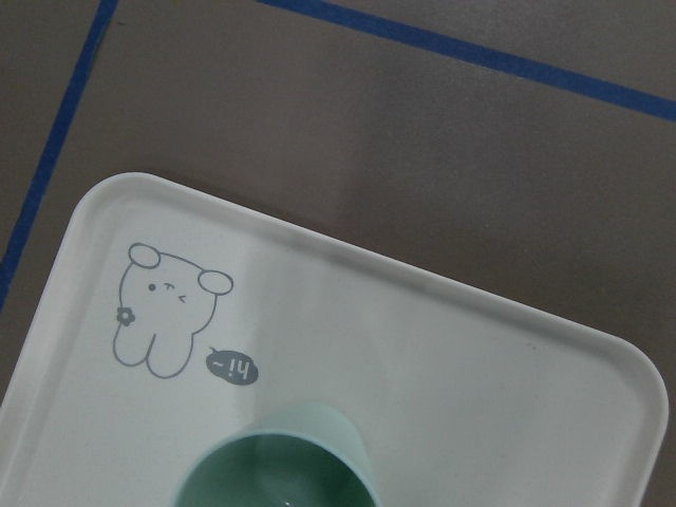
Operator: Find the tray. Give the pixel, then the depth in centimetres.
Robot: <475, 350>, 24.3cm
